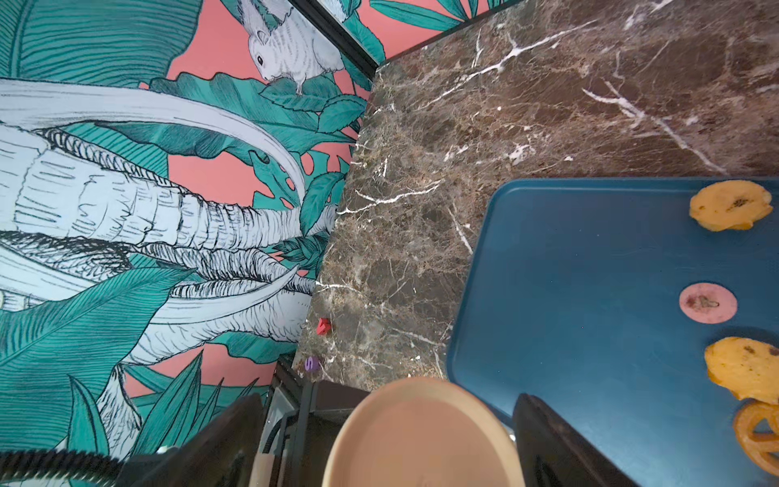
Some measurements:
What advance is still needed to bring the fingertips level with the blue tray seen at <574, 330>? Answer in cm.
15.9 centimeters
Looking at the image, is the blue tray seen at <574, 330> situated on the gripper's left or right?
right
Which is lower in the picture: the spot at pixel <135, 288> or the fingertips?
the fingertips
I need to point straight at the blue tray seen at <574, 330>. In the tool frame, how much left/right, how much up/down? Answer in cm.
right: 19.5 centimeters; down: 10.8 centimeters
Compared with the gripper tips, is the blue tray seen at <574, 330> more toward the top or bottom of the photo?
top
